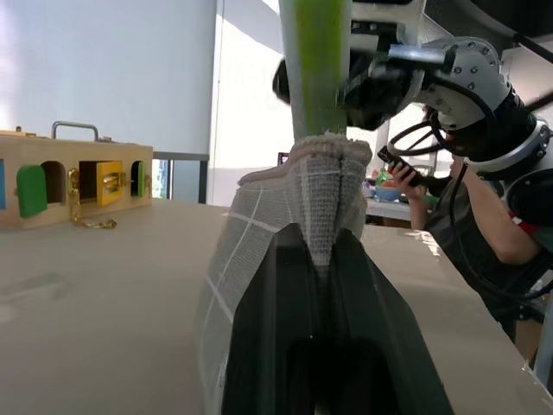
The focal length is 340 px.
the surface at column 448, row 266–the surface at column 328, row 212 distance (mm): 447
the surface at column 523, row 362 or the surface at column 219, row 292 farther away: surface at column 523, row 362
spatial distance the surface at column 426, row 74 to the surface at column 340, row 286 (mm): 232
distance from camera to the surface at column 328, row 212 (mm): 76
